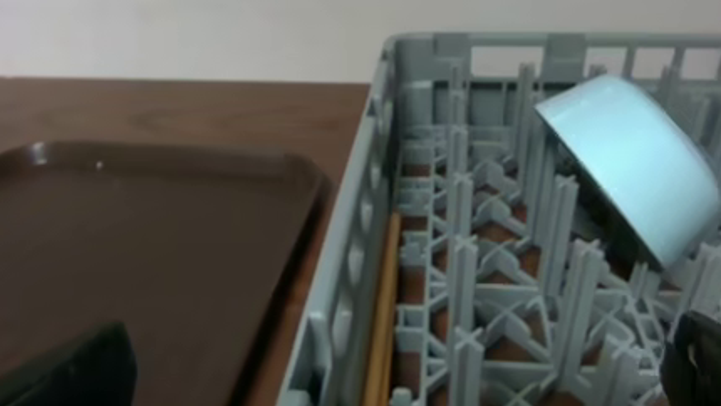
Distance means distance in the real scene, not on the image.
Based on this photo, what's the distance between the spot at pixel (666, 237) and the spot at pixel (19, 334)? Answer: 367 millimeters
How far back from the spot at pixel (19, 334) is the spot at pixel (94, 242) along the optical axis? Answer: 69 millimeters
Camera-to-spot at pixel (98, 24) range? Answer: 625 millimeters
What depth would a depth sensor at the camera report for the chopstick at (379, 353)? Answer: 282 millimeters
